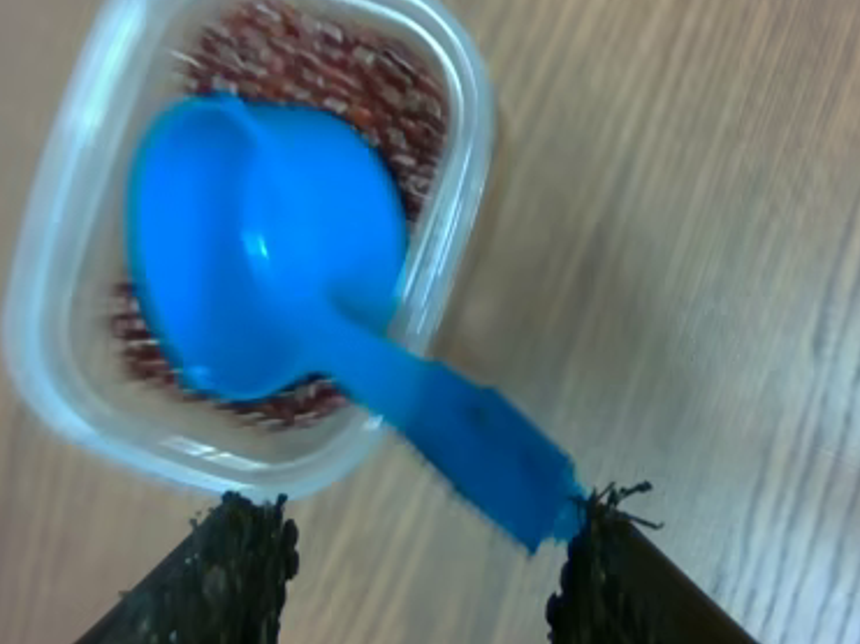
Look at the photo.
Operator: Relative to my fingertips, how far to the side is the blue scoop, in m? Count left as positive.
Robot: 0.037
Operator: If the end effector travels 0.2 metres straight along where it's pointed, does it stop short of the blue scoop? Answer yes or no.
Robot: no
